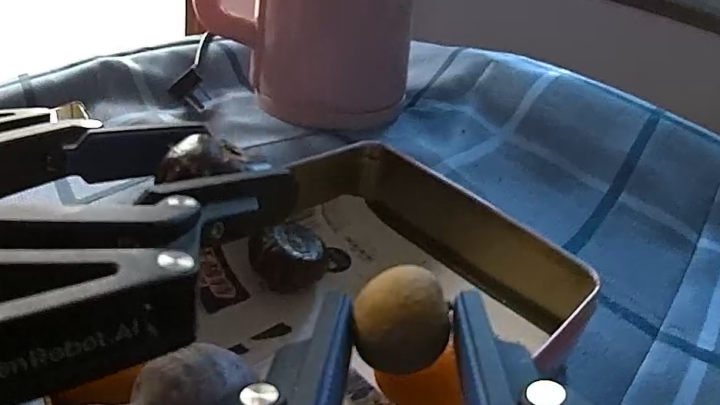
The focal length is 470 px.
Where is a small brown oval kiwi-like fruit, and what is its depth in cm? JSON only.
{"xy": [401, 313], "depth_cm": 10.7}
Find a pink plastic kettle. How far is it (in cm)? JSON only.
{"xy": [328, 32], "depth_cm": 34.8}
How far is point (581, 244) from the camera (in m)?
0.29
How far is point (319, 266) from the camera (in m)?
0.21
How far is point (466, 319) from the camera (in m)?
0.10
